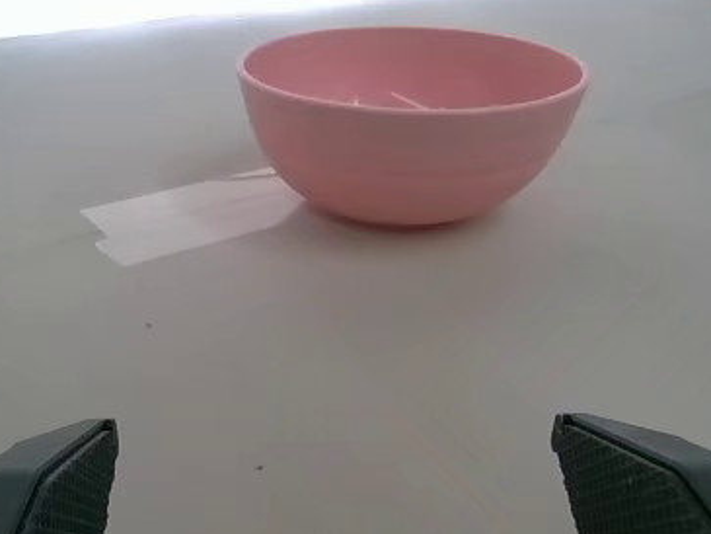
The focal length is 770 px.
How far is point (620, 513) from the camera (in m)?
0.087
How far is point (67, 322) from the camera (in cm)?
26.1
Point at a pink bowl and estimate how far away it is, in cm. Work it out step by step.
Pixel: (394, 127)
Edges: (254, 126), (567, 126)
Apparent span = 567 - 254 = 313 px
True span ≈ 12.0 cm
Distance = focal length · true span / apparent span = 770 · 12.0 / 313 = 29.5 cm
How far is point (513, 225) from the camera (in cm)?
30.9
